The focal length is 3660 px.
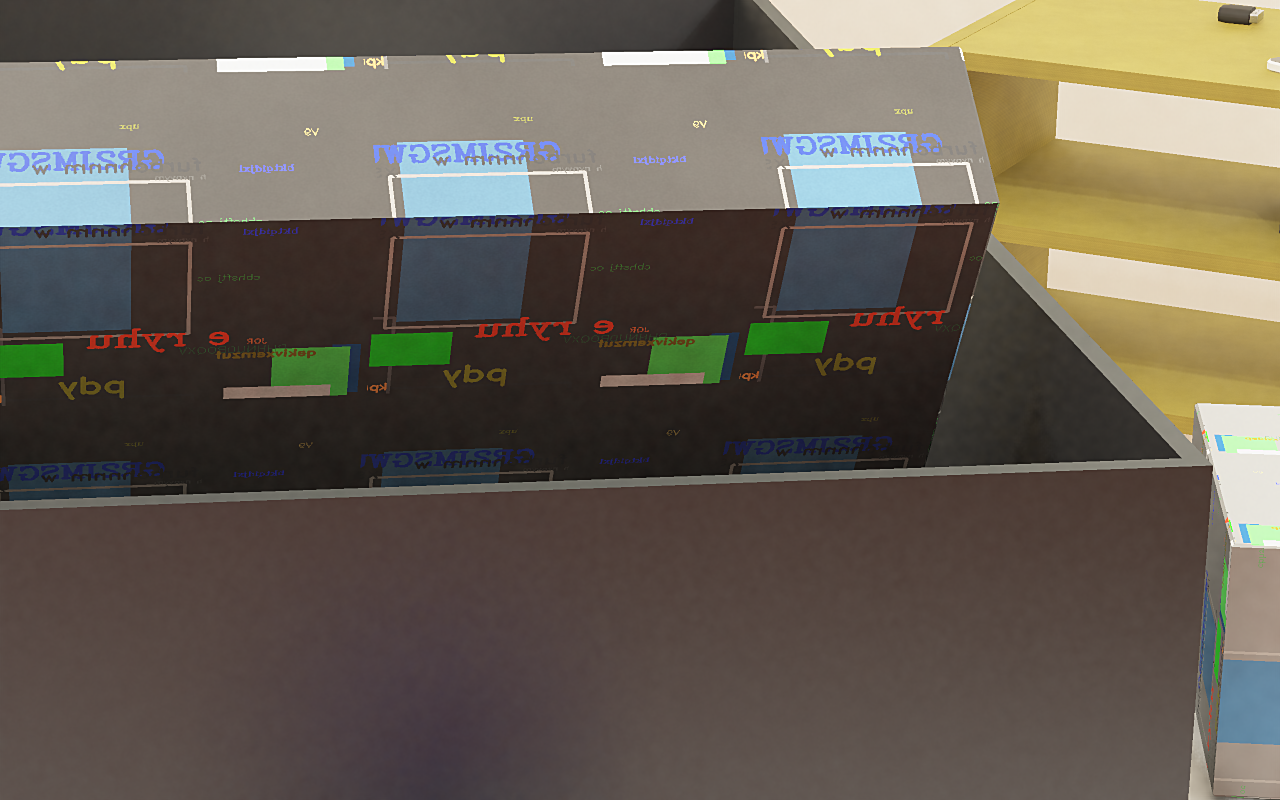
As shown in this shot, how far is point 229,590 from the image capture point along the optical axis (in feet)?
2.893

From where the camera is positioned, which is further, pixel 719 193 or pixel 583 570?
pixel 719 193

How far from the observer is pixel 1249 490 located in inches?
40.68

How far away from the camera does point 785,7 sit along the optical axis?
392.5 centimetres

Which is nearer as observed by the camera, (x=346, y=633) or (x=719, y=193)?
(x=346, y=633)

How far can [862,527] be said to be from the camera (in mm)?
905

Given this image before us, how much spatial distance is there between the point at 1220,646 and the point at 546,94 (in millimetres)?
240

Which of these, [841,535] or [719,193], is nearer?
[841,535]

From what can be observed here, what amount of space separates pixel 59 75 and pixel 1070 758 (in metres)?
0.319

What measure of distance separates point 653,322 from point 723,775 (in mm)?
140

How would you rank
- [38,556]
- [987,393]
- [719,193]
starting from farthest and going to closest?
[987,393], [719,193], [38,556]

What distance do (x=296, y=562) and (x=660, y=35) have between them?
624 mm

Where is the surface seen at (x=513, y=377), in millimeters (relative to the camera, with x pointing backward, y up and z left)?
(-1007, 6, 35)

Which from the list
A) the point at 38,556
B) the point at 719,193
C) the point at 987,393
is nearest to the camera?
the point at 38,556

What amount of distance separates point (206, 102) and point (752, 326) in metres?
0.161

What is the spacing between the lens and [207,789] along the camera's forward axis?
0.897 meters

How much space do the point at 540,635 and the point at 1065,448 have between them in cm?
19.5

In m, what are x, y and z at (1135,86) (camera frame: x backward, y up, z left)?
(-2.810, 0.241, -0.381)

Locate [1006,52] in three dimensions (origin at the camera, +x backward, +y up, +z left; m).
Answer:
(-2.865, 0.272, -0.287)

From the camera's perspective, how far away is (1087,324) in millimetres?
3099

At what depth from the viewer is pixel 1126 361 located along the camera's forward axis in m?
3.002

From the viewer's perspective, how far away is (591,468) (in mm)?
1045

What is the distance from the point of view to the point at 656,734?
35.94 inches
